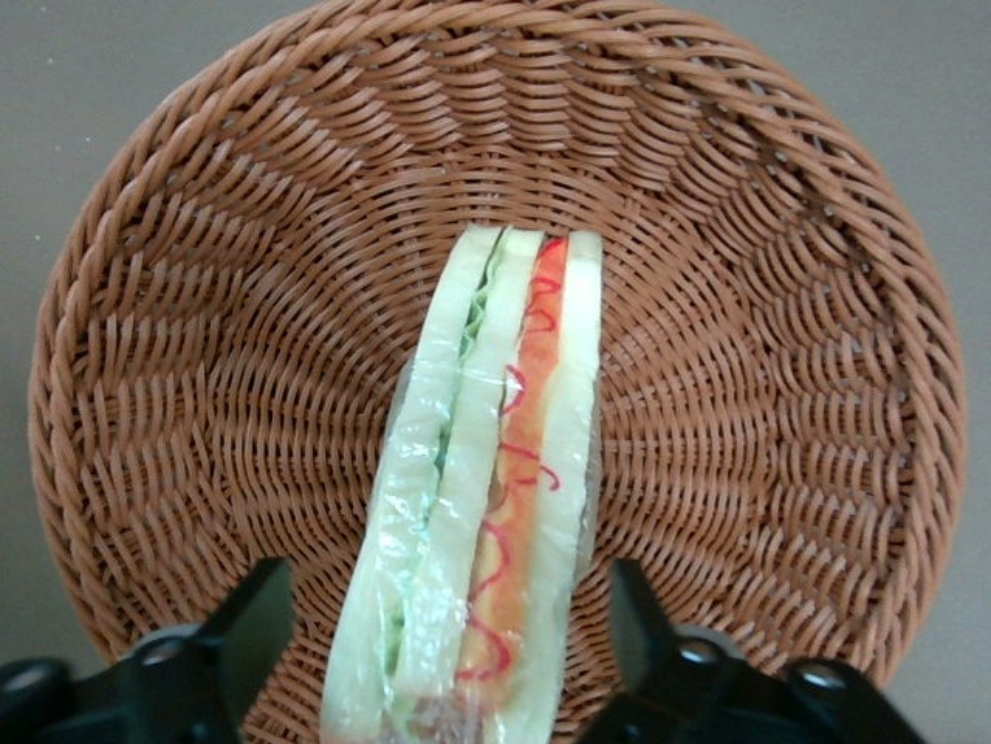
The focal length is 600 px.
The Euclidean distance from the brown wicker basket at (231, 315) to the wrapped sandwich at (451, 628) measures 0.158 m.
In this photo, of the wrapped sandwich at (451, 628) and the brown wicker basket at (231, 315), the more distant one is the brown wicker basket.
